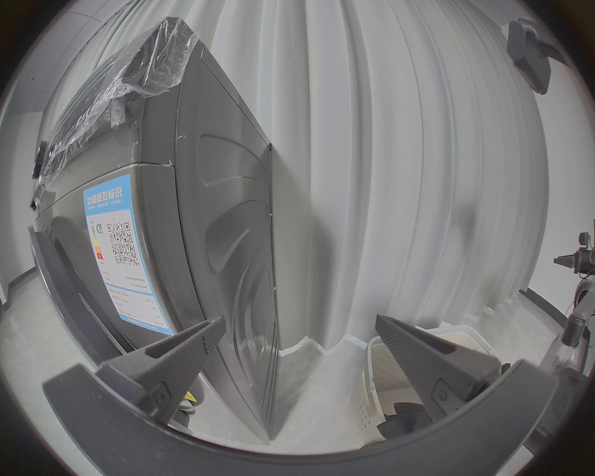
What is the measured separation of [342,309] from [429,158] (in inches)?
26.58

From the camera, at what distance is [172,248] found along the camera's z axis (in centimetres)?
8.7

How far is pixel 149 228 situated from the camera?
71mm

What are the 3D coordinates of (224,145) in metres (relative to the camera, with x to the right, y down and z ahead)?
(-0.078, -0.100, 0.150)

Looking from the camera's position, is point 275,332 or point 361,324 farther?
point 361,324

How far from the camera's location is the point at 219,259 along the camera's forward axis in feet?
0.505

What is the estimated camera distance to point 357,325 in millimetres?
675

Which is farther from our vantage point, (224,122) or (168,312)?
(224,122)

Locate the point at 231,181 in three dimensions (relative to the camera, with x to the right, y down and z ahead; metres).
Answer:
(-0.079, -0.067, 0.180)

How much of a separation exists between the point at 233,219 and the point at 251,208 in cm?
8.3

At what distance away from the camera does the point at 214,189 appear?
140mm

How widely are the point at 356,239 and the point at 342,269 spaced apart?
0.113 meters

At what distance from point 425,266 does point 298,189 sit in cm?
57.8

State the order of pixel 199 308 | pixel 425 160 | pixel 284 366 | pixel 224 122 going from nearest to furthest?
1. pixel 199 308
2. pixel 224 122
3. pixel 425 160
4. pixel 284 366

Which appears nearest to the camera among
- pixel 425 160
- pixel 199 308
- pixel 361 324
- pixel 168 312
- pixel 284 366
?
pixel 168 312

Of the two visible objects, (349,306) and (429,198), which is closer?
(429,198)

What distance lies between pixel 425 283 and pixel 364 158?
21.66 inches

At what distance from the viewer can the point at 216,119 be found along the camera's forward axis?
0.125 meters

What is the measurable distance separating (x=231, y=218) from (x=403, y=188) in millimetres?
522

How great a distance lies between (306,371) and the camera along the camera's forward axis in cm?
55.5

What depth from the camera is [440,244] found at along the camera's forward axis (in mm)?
483

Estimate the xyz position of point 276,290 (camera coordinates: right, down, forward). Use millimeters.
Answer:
(-70, 180, 535)

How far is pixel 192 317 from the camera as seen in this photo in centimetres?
10.2
